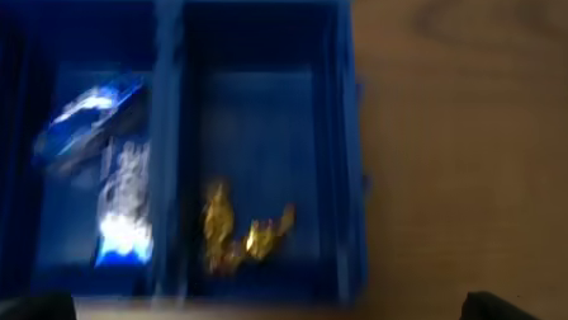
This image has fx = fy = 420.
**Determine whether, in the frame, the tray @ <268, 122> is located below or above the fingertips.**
Above

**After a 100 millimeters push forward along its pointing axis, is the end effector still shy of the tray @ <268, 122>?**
Yes

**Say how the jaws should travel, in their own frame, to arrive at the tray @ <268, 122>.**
6 millimeters left, 37 millimeters down and 192 millimeters forward

